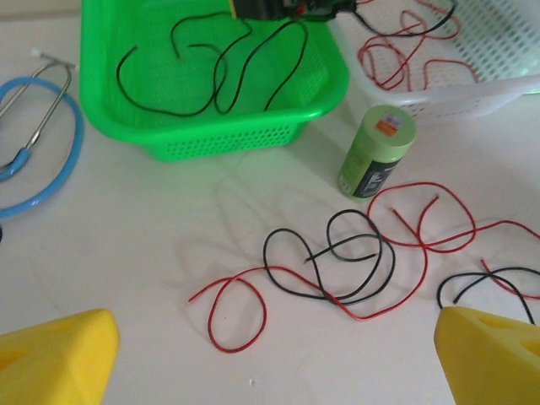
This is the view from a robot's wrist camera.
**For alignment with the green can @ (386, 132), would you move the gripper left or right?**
Right

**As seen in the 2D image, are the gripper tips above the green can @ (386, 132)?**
No

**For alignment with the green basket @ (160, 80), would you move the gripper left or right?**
Left

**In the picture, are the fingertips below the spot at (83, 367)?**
No

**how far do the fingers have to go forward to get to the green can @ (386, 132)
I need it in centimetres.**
About 22.3 centimetres

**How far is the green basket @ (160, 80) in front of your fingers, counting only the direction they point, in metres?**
About 0.398 metres

